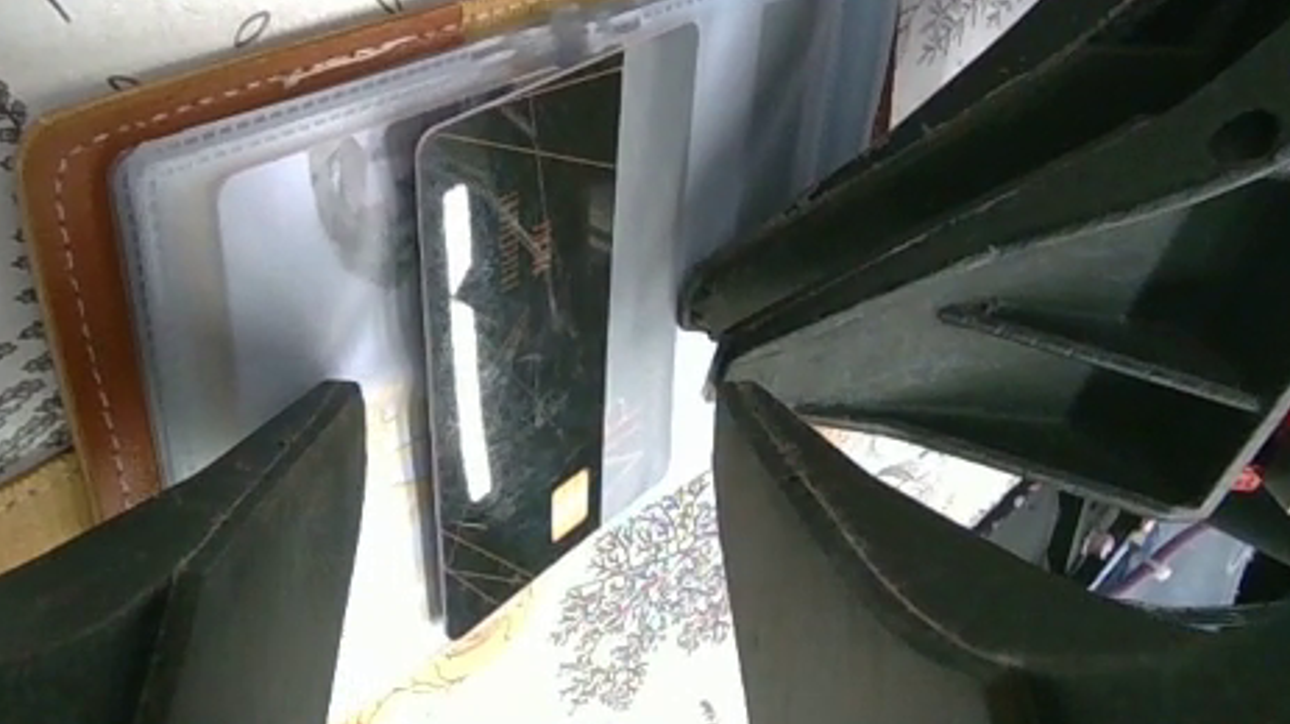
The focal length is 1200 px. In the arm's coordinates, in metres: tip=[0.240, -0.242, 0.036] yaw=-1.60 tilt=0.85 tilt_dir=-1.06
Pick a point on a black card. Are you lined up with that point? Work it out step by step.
Black card: at (514, 176)
Going straight down, the gripper lands at: (451, 336)
Gap right in the picture ≈ 0.009 m
Gap up in the picture ≈ 0.020 m
Picture right, in the arm's axes = (cos(yaw), sin(yaw)) = (cos(-1.60), sin(-1.60)) = (-0.029, -1.000)
Picture up, in the arm's axes = (-sin(yaw), cos(yaw)) = (1.000, -0.029)
Move = gap right * picture right + gap up * picture up = 0.009 * (-0.029, -1.000) + 0.020 * (1.000, -0.029) = (0.020, -0.010) m
Goal = tip + move = (0.240, -0.242) + (0.020, -0.010) = (0.260, -0.252) m
Length of the move = sqrt(0.020^2 + (-0.010)^2) = 0.022 m
Lined up (within 0.02 m)? 0.022 >= 0.02, so no
